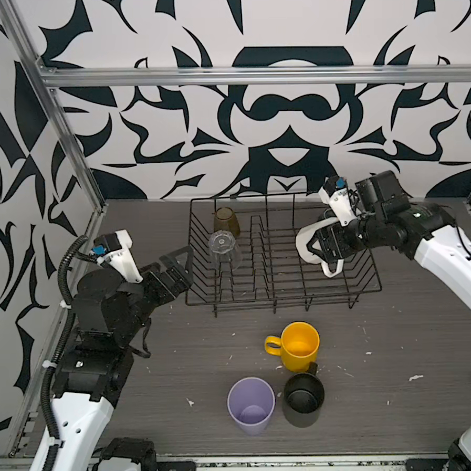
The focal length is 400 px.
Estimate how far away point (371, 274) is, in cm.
93.9
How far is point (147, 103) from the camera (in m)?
1.02
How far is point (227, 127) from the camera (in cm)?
108.7
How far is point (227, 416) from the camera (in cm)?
71.6
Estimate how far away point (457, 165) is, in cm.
118.4
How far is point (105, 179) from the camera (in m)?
1.21
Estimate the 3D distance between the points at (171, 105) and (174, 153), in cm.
15.8
